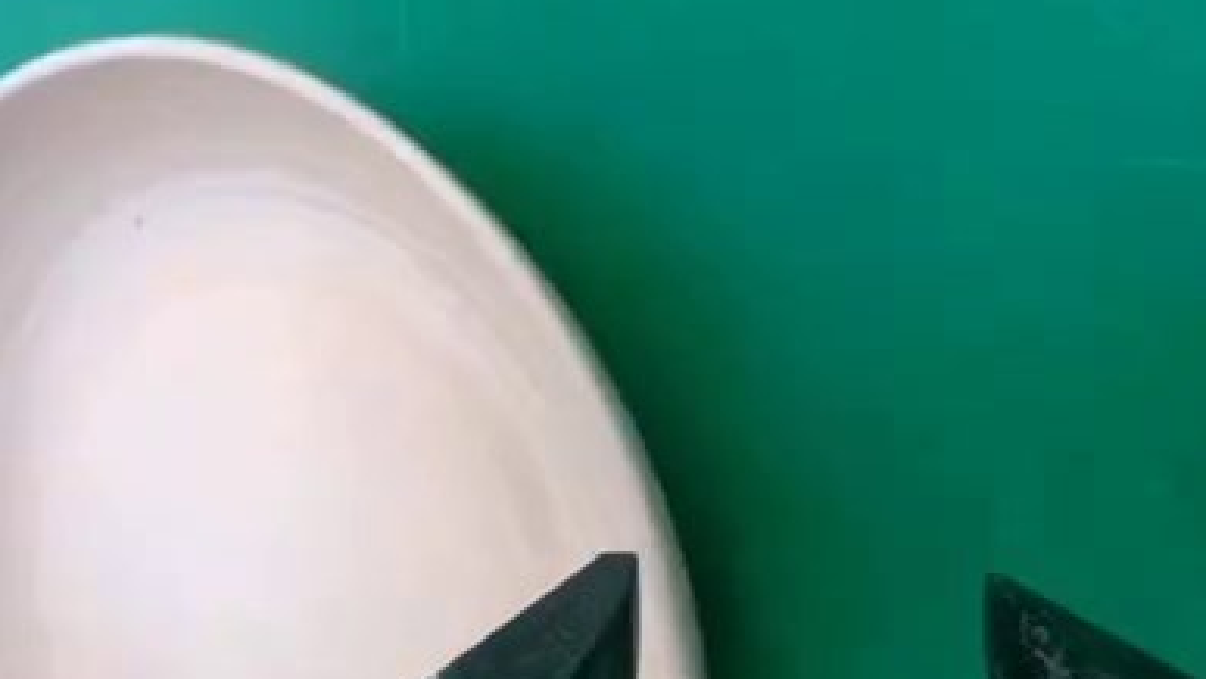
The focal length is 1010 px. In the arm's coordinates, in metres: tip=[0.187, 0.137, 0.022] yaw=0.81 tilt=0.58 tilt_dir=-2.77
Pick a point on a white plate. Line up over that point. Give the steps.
White plate: pixel (229, 446)
Spot straight below the gripper: (877, 539)
Error right in the picture ≈ -0.117 m
Error up in the picture ≈ 0.004 m
Picture right, in the arm's axes = (cos(yaw), sin(yaw)) = (cos(0.81), sin(0.81)) = (0.689, 0.724)
Picture up, in the arm's axes = (-sin(yaw), cos(yaw)) = (-0.724, 0.689)
Move = error right · picture right + error up · picture up = -0.117 · (0.689, 0.724) + 0.004 · (-0.724, 0.689) = (-0.084, -0.082) m
Goal = tip + move = (0.187, 0.137) + (-0.084, -0.082) = (0.103, 0.055) m
Length of the move = √((-0.084)² + (-0.082)²) = 0.117 m
Lined up already (within 0.02 m)? 0.117 ≥ 0.02, so no
